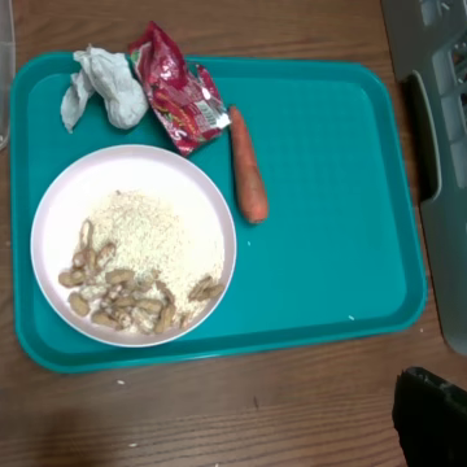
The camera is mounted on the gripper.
Estimate the physical length of the red wrapper from the picture.
Options: 0.122 meters | 0.250 meters | 1.049 meters | 0.512 meters
0.122 meters
